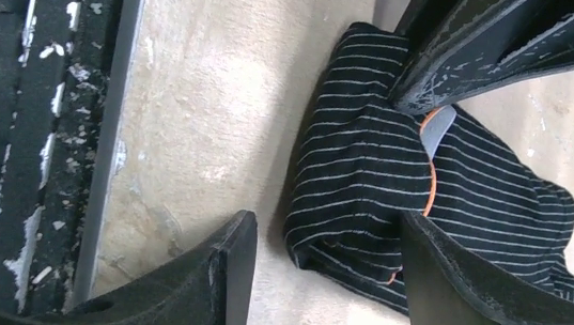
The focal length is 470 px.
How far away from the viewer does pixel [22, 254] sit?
11.8 centimetres
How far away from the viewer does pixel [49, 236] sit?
12.2 centimetres
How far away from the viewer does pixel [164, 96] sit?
13.8 centimetres
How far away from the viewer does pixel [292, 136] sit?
16.4 centimetres
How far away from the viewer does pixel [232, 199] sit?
15.3 centimetres
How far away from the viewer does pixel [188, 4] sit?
14.0 centimetres
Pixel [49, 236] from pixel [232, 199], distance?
5.2 centimetres
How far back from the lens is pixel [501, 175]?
21.0 centimetres
